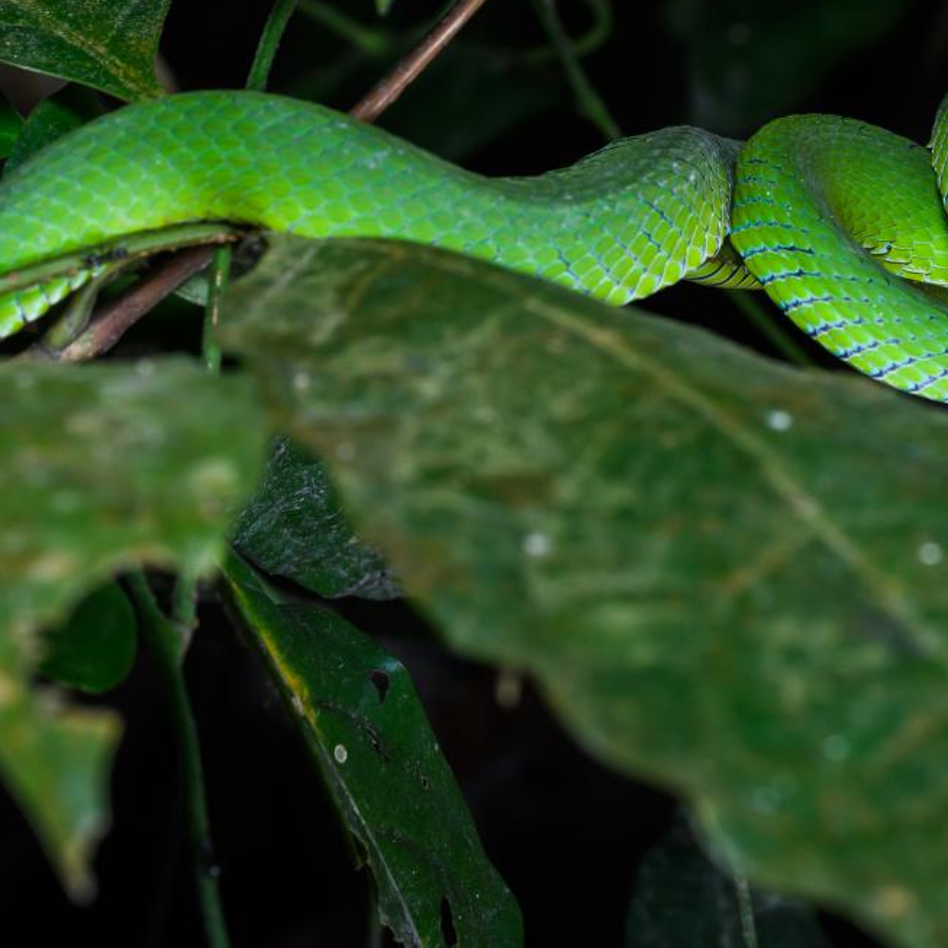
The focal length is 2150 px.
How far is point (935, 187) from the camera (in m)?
0.33
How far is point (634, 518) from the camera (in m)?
0.19
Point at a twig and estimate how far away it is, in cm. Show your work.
Pixel: (135, 305)
Endpoints: (54, 358), (235, 232)
Span in the image = sqrt((235 - 54)**2 + (358 - 232)**2) = 221 px
Physical span ~ 2.7 cm
Depth = focal length * physical span / span in the image = 2150 * 2.7 / 221 = 26.3 cm
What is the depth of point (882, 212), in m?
0.32
